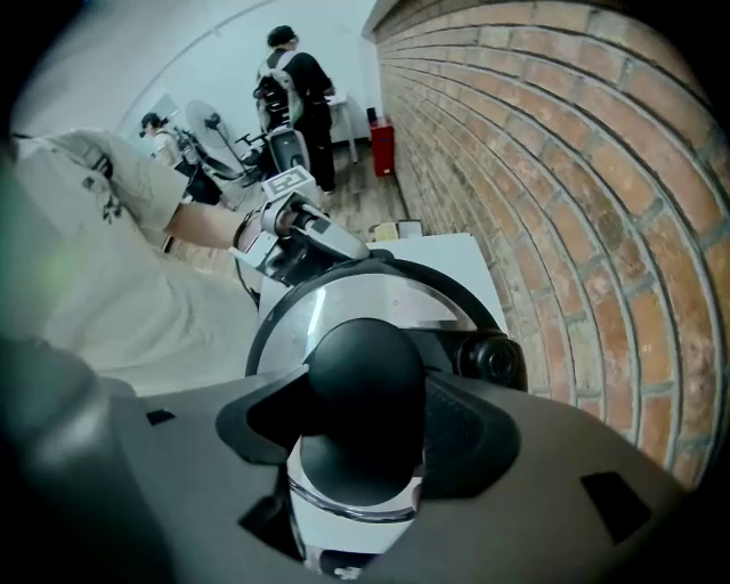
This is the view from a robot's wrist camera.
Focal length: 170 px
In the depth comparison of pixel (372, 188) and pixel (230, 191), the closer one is pixel (372, 188).
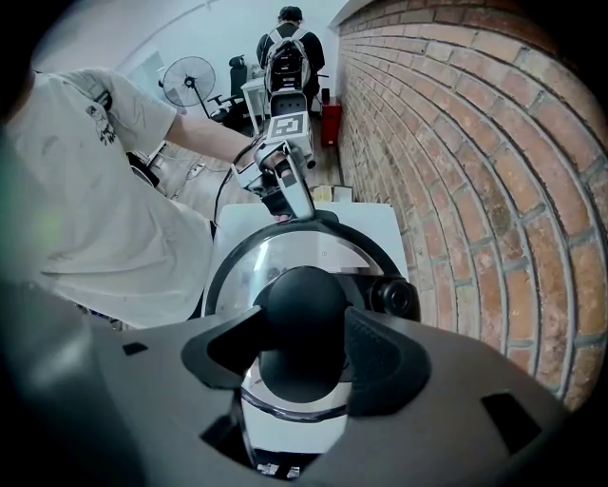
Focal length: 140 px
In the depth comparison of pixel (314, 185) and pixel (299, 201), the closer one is pixel (299, 201).
